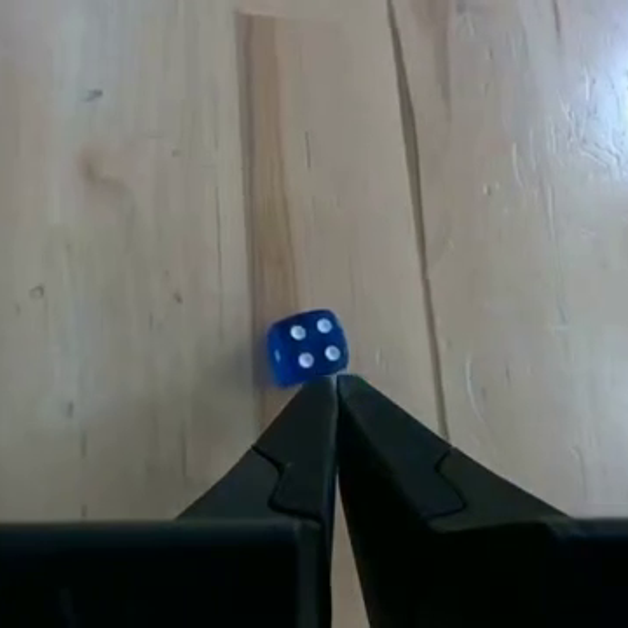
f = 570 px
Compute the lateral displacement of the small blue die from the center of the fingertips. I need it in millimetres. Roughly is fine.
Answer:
7mm to the left
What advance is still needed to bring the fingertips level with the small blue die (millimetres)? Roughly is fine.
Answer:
Around 14mm
